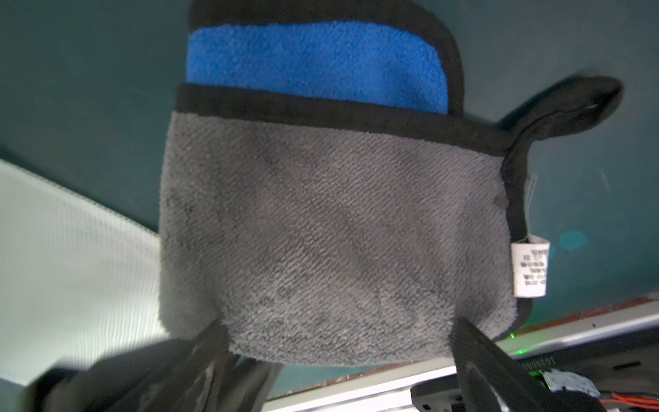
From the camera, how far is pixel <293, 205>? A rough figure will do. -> 0.10m.
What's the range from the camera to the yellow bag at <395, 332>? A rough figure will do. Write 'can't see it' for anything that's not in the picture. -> can't see it
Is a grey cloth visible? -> Yes.
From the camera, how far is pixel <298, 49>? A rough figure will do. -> 0.09m.
